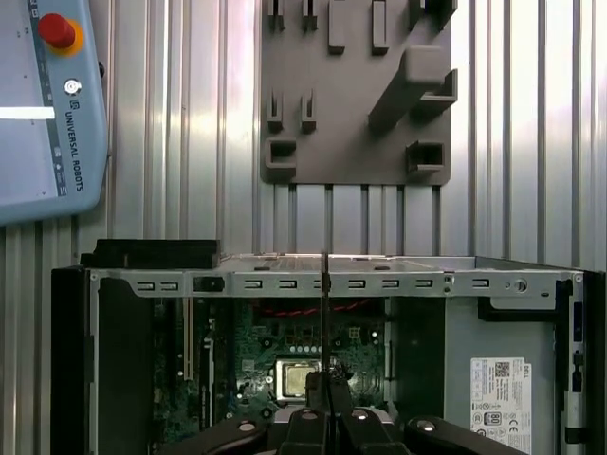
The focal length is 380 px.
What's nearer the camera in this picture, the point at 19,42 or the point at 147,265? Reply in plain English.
Pretty sure it's the point at 147,265.
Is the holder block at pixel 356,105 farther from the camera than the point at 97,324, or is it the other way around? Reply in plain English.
The holder block at pixel 356,105, it's more distant.
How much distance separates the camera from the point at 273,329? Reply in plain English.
Somewhere near 396 mm.
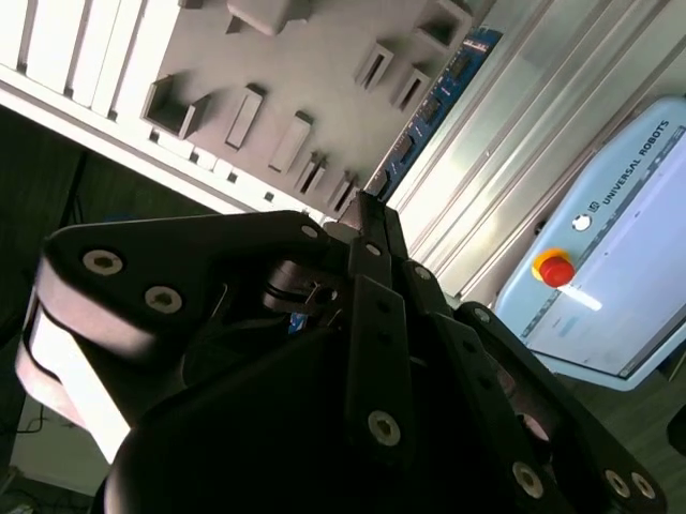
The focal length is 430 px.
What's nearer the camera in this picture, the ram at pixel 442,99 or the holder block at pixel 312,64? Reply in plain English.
Pretty sure it's the ram.
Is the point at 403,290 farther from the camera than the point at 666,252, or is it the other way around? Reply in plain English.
The point at 666,252, it's more distant.
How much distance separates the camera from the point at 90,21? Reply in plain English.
Somewhere near 349 mm.
